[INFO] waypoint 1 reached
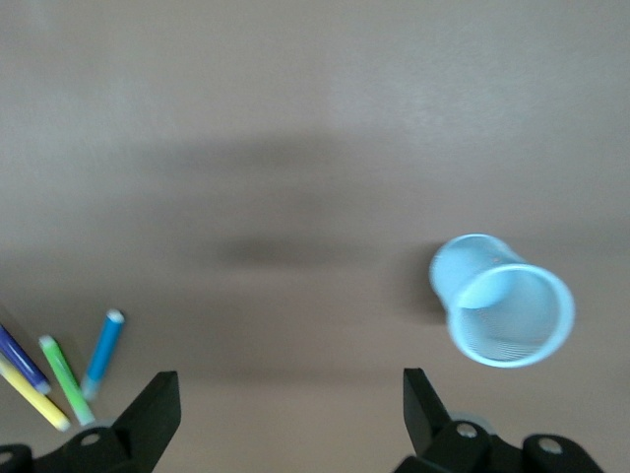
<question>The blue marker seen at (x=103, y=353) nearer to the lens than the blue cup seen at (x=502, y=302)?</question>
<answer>Nope.</answer>
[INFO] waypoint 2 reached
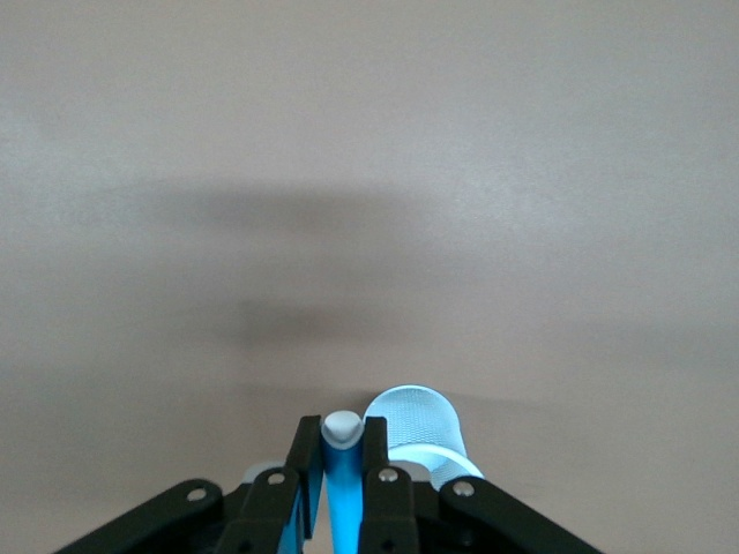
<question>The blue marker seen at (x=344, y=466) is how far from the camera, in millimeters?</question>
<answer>147 mm.</answer>
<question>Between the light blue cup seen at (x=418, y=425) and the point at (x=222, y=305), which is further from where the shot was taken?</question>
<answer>The point at (x=222, y=305).</answer>
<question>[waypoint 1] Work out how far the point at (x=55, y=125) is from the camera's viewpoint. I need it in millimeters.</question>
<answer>399 mm.</answer>
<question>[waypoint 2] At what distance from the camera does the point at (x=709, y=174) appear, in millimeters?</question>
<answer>326 mm.</answer>
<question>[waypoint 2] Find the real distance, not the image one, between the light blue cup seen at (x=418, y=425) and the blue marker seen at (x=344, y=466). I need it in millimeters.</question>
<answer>167 mm.</answer>
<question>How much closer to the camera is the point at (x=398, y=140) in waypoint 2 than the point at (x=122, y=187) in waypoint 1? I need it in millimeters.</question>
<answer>74 mm.</answer>
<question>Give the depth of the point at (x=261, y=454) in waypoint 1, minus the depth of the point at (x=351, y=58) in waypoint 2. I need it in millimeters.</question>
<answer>158 mm.</answer>
